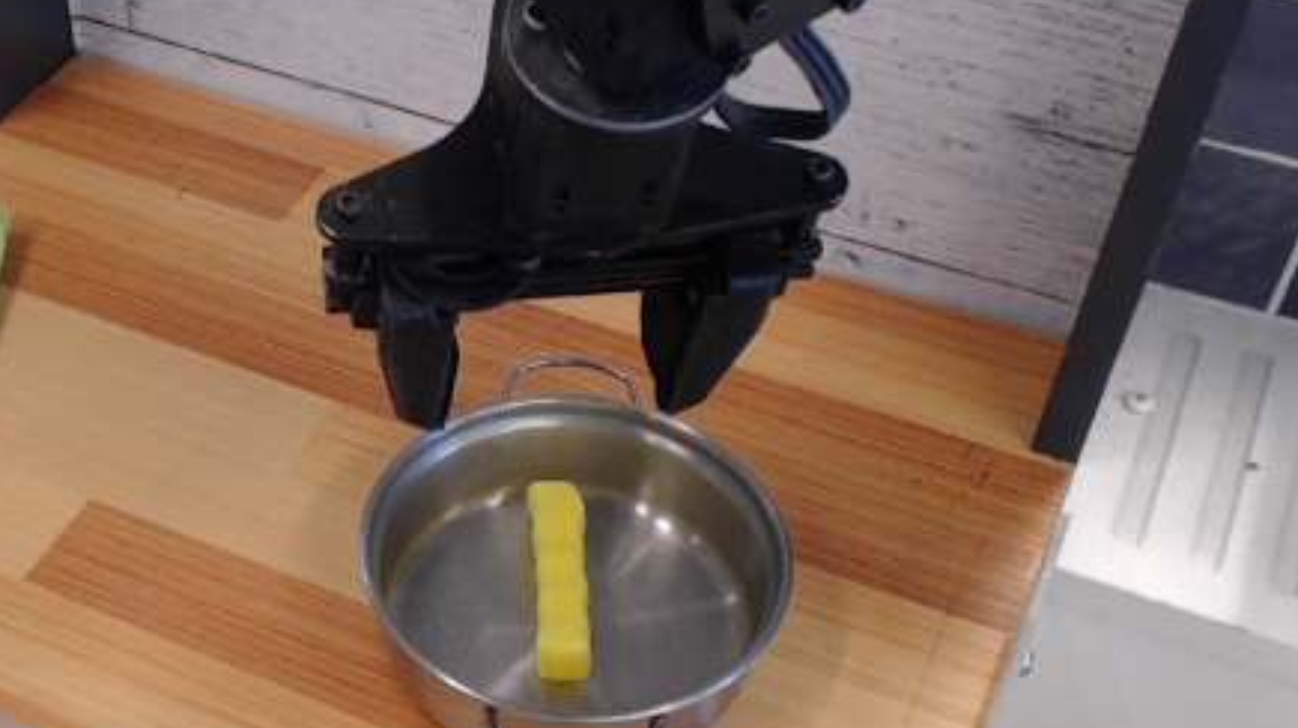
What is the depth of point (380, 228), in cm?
34.0
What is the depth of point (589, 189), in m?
0.327
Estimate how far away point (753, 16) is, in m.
0.283
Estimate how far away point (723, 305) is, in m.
0.361
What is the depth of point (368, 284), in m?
0.355
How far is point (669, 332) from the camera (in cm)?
39.1
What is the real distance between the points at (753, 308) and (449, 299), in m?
0.062
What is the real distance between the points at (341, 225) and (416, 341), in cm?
3.1
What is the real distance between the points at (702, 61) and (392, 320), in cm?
8.2
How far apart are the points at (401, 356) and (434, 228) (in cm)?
3.2
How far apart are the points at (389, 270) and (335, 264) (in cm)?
1.1
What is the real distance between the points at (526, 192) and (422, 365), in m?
0.050
